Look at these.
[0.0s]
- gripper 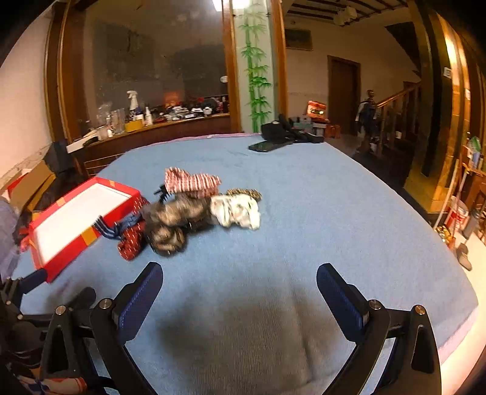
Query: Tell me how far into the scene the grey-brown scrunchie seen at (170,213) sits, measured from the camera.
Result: 20 centimeters
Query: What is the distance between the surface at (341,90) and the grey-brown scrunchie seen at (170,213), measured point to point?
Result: 493 centimeters
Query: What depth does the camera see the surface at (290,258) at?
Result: 22 centimeters
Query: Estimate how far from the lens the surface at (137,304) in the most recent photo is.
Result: 7 centimeters
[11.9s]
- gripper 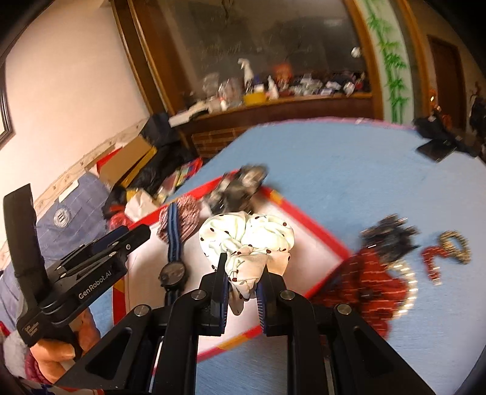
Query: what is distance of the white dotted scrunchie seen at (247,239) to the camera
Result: 13 centimeters
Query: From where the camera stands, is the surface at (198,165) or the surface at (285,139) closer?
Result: the surface at (285,139)
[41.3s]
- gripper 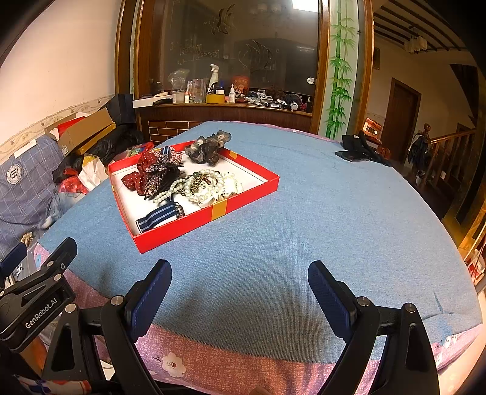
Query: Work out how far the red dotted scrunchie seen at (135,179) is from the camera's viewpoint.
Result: 29 centimeters
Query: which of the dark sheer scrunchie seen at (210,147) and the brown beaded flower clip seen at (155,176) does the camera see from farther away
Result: the dark sheer scrunchie
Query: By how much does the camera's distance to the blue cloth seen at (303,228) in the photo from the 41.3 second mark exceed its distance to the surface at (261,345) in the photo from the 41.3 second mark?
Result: 13 centimeters
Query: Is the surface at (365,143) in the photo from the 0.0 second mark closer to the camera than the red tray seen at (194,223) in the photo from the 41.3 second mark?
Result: no
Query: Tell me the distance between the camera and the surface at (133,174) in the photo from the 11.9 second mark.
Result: 96 centimeters
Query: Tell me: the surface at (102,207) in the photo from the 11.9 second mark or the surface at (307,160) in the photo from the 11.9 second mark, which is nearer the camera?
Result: the surface at (307,160) in the photo from the 11.9 second mark
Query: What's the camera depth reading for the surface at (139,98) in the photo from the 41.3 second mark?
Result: 105 centimeters
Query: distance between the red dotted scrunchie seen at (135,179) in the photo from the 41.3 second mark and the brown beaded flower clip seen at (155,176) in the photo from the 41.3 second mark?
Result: 4 centimeters
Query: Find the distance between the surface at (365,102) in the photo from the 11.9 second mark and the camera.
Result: 54 centimeters
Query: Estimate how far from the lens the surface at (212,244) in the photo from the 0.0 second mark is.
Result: 25 centimeters
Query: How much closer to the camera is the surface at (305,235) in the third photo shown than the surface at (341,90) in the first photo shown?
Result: 305 centimeters
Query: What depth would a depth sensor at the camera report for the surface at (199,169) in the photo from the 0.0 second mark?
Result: 47 centimeters
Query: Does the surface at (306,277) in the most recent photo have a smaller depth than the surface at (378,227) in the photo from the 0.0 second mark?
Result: yes
